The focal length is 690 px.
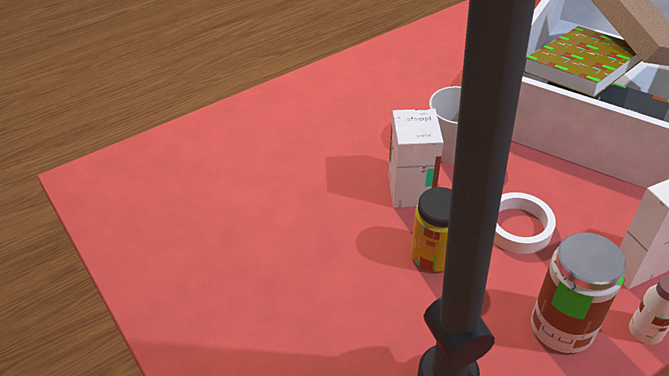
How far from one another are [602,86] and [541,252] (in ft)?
0.933

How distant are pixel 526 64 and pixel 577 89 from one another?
9.0 centimetres

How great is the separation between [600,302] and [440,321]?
193 millimetres

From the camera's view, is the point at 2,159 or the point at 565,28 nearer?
the point at 565,28

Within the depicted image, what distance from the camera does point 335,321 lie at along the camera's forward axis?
0.896 metres

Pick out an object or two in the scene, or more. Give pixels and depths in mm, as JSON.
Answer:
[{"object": "jar", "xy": [431, 229], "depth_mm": 885}, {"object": "book", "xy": [582, 60], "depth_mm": 1081}, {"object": "box", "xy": [414, 155], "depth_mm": 956}]

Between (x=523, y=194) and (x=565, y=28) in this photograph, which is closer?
(x=523, y=194)

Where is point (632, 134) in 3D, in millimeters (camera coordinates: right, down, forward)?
(437, -78, 1009)

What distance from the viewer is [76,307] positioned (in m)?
1.724

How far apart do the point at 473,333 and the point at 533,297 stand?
0.240 metres

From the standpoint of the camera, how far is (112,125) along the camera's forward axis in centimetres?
220.4

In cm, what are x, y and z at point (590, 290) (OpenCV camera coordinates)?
(28.6, 11.5, 76.6)

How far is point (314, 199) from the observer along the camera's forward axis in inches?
41.19

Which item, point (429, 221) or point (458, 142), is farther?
point (429, 221)

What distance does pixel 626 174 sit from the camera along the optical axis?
3.478 ft

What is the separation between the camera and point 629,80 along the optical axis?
48.70 inches

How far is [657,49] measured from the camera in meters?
1.057

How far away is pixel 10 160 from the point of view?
6.882ft
